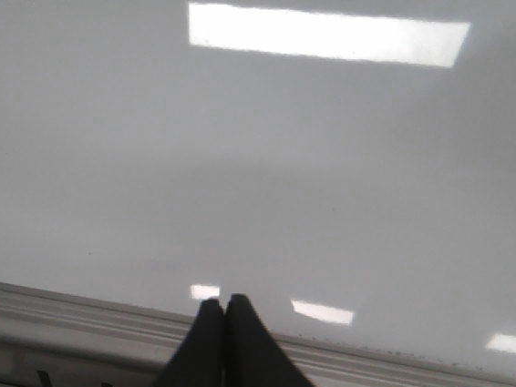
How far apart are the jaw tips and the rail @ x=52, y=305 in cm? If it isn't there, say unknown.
16.2 centimeters
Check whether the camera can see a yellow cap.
no
